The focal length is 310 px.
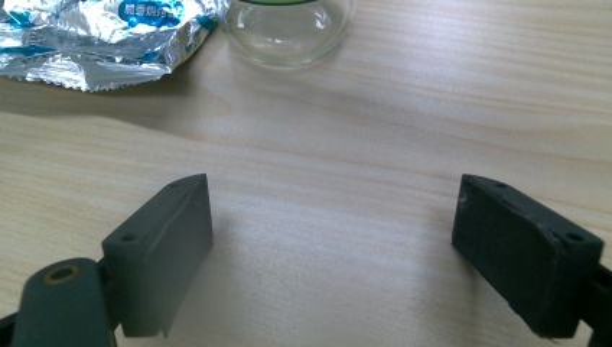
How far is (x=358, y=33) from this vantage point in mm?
152

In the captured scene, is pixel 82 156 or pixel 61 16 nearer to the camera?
pixel 82 156

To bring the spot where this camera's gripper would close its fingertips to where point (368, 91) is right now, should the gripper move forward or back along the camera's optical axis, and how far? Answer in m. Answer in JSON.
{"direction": "forward", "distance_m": 0.021}

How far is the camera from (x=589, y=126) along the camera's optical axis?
0.126 m

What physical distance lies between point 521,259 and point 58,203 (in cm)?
14.0

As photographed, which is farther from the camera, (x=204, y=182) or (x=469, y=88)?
(x=469, y=88)

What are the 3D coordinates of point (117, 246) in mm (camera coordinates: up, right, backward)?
(-13, -34, -57)

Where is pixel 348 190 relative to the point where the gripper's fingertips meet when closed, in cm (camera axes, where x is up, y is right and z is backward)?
(0.0, 0.7, -0.1)

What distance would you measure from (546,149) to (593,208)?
2.6cm

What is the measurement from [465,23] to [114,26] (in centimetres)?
17.0

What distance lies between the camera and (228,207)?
11.0cm

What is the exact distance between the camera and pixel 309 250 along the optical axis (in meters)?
0.103

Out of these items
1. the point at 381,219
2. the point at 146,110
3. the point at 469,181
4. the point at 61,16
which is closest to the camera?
the point at 469,181

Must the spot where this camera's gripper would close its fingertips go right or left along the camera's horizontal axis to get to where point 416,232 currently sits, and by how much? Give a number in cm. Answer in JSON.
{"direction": "right", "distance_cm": 2.9}

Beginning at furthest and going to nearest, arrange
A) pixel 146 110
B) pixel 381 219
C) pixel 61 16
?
pixel 61 16 → pixel 146 110 → pixel 381 219

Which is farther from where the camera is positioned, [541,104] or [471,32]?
[471,32]

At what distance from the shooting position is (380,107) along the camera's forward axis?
0.426ft

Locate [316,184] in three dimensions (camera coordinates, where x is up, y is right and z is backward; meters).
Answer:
(-0.004, 0.004, -0.114)

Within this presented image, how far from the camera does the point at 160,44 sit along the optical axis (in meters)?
0.138

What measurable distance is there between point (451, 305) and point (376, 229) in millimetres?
32

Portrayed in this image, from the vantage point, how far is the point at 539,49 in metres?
0.146

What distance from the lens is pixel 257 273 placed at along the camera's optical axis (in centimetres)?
10.0

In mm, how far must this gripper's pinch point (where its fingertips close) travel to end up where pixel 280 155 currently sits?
23

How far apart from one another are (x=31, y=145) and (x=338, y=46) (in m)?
0.134

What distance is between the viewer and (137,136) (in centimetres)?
12.2

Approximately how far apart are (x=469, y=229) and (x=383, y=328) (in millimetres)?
38

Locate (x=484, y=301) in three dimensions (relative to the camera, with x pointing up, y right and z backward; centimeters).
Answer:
(-3.9, 5.5, -9.6)
